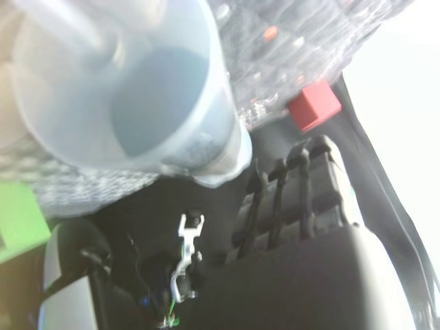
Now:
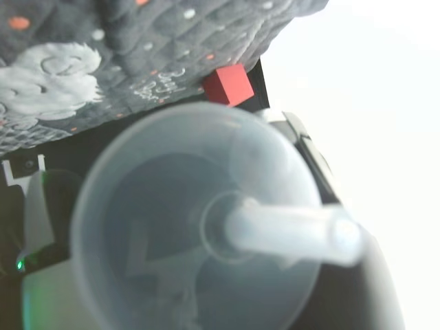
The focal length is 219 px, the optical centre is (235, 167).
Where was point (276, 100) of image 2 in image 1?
[362, 110]
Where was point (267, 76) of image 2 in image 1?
[349, 87]
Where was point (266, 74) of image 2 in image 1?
[348, 86]
